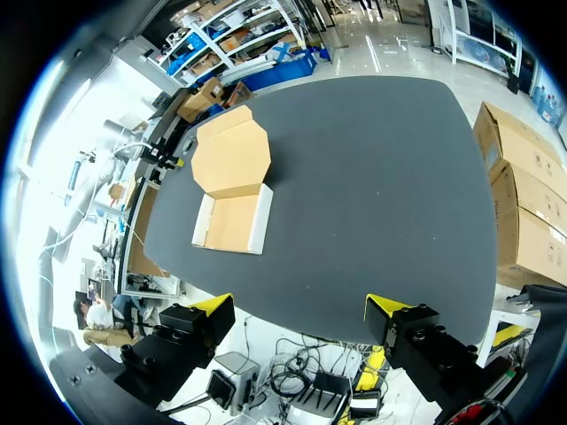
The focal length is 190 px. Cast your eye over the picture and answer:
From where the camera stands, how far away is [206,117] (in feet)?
5.140

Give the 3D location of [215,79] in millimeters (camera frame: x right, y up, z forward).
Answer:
(-992, 1802, 1577)

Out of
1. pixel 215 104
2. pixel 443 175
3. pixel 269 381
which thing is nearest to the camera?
pixel 443 175

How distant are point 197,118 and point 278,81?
46.29 inches

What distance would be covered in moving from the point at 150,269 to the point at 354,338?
181.6 cm

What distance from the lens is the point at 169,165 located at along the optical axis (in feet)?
1.991

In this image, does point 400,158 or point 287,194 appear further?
point 287,194

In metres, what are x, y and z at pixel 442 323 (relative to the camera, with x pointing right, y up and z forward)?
(0.240, -0.160, 0.206)

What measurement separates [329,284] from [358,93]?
50.0 cm

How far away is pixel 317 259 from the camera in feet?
1.073

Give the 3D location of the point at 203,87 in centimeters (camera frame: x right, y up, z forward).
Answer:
(-108.8, 162.2, 150.3)

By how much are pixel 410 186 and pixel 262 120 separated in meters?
0.475

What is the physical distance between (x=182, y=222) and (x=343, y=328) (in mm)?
561

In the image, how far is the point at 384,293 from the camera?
0.868 ft

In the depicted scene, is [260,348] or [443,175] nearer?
[443,175]

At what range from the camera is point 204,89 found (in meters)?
1.465

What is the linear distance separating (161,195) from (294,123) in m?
0.680

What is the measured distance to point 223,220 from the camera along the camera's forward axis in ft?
1.471

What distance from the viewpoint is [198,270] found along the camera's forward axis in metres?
0.445

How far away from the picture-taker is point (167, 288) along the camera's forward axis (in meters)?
1.486

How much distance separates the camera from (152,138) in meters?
1.435

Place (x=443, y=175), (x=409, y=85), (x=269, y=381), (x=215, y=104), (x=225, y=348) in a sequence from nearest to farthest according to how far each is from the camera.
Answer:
1. (x=443, y=175)
2. (x=409, y=85)
3. (x=269, y=381)
4. (x=225, y=348)
5. (x=215, y=104)

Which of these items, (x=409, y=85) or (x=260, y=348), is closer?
(x=409, y=85)
